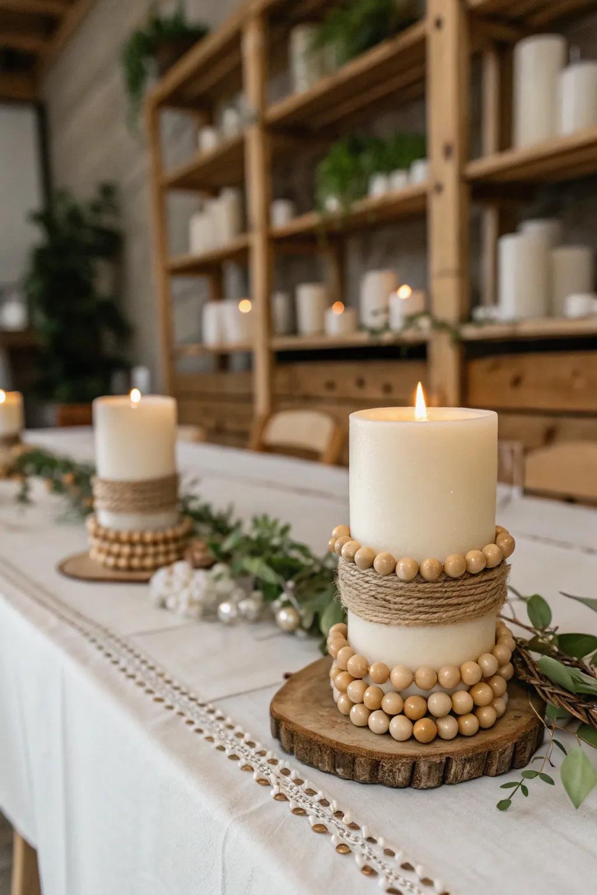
Prompt: Tell me the distance from the viewpoint to the jute rope wrap at (421, 595). A rough figure will do. Tell me briefly.
Response: Close to 65 cm.

Prompt: Tell me the distance from the viewpoint to the wood slice coaster at (387, 756). A rough figure will do. Tell me briefly.
Response: Close to 63 cm.

Prompt: Tell me the distance from the viewpoint to the white pillar candle at (134, 450). A rough figure will do. Tell me briefly.
Response: Close to 99 cm.

Prompt: is the white pillar candle at (134, 450) over 16 cm wide
Response: Nope.

Prompt: Held next to each other, which is bigger, the jute rope wrap at (421, 595) or the wood slice coaster at (387, 756)? Answer in a sentence.
Response: The wood slice coaster is the larger one.

Prompt: Now find how far the white pillar candle at (134, 450) is from the jute rope wrap at (421, 595). A rough figure will do. Tell me briefly.
Response: Straight line: 41 cm.

